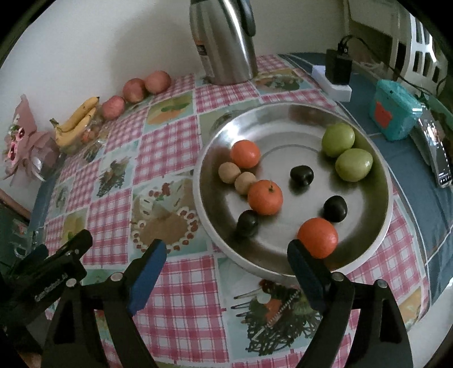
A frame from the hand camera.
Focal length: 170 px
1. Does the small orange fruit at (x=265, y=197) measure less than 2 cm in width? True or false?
false
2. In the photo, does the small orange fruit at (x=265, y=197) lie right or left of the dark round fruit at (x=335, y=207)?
left
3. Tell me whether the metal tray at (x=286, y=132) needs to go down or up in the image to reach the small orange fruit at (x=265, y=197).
down
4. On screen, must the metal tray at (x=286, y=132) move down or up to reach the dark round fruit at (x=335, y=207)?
down
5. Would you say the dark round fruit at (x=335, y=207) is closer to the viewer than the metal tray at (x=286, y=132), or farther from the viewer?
closer
